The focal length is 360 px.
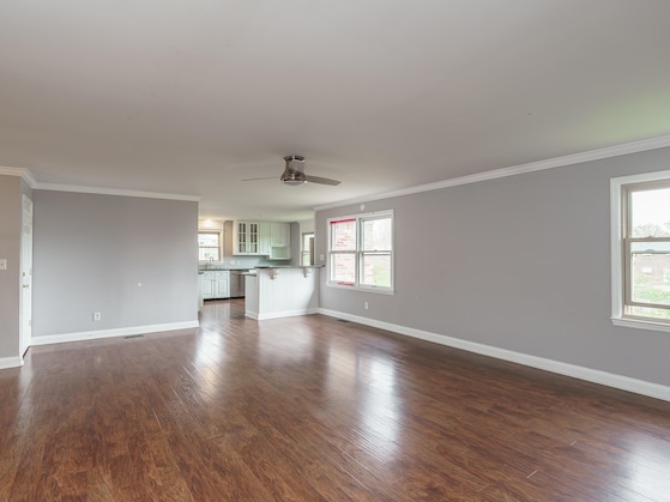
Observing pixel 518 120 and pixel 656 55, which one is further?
pixel 518 120

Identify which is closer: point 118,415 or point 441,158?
point 118,415

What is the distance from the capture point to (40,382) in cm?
370

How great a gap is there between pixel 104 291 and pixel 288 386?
12.5 feet

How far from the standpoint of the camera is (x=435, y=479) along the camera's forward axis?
2.24 meters

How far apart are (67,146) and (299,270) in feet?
16.2

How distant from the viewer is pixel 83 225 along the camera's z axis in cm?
547

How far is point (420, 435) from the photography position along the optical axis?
9.07 feet

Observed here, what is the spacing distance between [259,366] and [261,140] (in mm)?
2621

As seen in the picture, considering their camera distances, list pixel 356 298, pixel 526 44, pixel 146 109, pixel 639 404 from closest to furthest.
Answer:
1. pixel 526 44
2. pixel 146 109
3. pixel 639 404
4. pixel 356 298

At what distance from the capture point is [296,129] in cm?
311

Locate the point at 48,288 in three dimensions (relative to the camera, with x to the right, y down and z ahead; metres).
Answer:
(-4.27, 0.55, 5.21)

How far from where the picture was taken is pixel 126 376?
3.92 m

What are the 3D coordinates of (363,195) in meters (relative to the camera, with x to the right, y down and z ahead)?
(0.52, -1.01, 6.69)

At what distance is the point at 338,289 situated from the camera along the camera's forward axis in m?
7.58

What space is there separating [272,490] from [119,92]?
2.66 meters

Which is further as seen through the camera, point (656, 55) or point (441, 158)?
point (441, 158)

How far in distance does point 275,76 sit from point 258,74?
0.33 feet

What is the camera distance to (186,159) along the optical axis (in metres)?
3.98

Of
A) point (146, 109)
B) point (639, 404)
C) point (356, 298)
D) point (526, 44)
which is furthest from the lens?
point (356, 298)

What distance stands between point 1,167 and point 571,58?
5601mm

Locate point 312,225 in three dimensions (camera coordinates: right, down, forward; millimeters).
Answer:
(-706, -767, 11013)

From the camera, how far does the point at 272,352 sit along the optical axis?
4.93m
